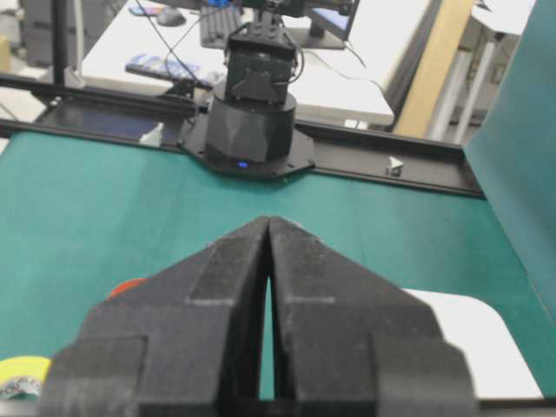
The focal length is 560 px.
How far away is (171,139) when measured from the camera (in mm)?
823

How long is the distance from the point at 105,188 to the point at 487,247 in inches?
19.38

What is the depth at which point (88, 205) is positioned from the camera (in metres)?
0.652

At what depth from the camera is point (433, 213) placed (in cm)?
78.8

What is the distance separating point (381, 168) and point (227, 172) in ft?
0.867

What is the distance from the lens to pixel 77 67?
98.6 cm

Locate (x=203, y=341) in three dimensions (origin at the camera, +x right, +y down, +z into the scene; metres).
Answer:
(-0.010, 0.018, 0.081)

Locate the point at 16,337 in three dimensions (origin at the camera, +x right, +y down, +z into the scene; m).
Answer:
(-0.217, 0.101, 0.471)

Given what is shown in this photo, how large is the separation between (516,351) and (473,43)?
6.917ft

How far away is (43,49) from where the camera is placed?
265.0 centimetres

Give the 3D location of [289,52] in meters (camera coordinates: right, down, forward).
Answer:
(0.017, -0.208, 0.716)

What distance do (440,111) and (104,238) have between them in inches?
83.73

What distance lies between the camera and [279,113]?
0.749 meters

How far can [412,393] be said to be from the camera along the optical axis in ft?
0.252

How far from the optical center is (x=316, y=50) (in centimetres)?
150.5

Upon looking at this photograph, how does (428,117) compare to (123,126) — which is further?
(428,117)

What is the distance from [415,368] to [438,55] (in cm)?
227.6

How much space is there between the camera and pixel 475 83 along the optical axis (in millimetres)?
2338

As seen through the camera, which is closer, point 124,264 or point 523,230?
point 124,264

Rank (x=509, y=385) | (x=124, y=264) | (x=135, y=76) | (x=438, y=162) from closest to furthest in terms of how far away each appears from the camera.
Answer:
(x=509, y=385)
(x=124, y=264)
(x=438, y=162)
(x=135, y=76)

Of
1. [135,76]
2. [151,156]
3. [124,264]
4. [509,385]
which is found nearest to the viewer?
[509,385]

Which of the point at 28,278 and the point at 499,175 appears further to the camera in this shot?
the point at 499,175

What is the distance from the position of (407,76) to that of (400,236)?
5.345 feet
